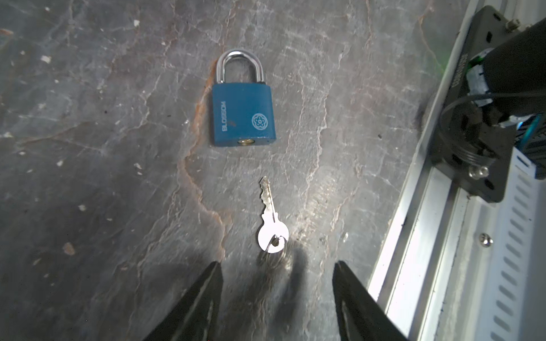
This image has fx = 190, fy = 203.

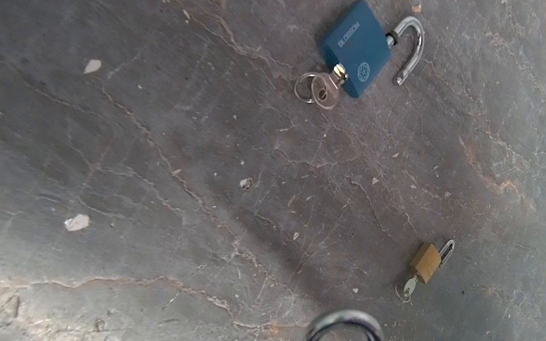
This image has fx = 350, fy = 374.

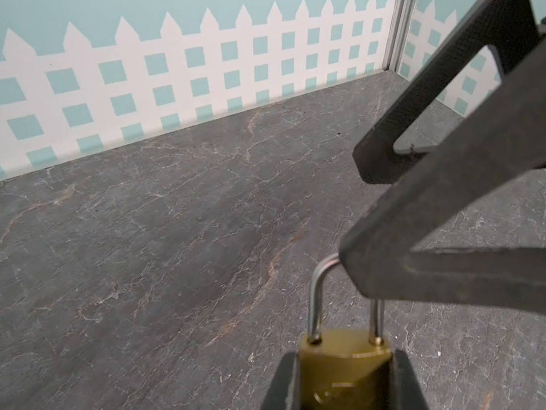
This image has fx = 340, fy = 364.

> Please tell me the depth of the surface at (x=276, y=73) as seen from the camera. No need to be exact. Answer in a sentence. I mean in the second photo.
That's 19 cm.
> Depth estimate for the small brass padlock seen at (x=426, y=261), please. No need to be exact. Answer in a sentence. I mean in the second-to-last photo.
The depth is 26 cm.
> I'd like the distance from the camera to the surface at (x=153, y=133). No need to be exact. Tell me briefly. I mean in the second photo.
Somewhere near 17 cm.
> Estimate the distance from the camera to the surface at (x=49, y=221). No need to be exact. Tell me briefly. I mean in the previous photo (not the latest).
Roughly 16 cm from the viewpoint.
